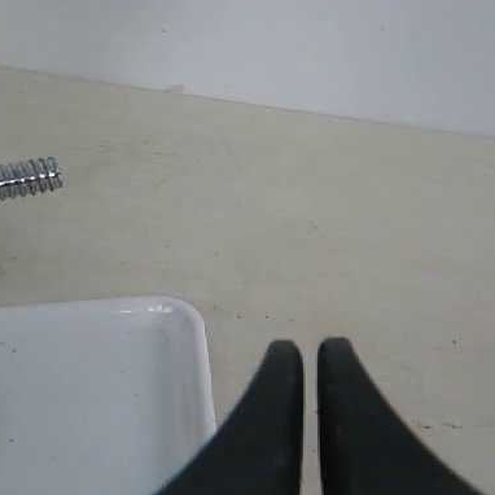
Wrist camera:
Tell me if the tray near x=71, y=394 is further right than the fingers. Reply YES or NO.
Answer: NO.
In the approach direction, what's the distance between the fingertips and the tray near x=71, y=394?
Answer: 18.5 centimeters.
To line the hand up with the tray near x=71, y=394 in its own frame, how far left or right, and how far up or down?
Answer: 12.8 centimeters to the left / 13.5 centimeters down.
